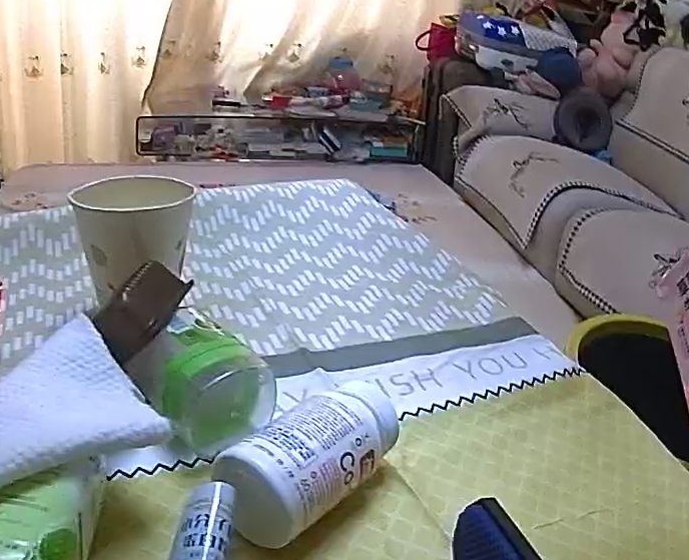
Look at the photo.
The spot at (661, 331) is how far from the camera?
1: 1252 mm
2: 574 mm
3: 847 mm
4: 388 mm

2: 574 mm

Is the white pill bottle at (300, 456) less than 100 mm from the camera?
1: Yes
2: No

2: No

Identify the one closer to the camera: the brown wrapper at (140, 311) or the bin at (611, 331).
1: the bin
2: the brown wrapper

2: the brown wrapper

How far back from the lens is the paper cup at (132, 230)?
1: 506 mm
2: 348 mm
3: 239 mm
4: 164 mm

2: 348 mm

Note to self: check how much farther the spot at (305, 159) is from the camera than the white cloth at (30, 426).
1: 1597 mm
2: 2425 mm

2: 2425 mm

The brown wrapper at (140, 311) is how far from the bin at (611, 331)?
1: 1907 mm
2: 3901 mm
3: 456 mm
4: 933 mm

3: 456 mm

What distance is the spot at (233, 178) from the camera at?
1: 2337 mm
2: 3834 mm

1: 2337 mm

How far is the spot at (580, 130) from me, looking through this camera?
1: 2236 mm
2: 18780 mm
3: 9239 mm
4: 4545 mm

1: 2236 mm

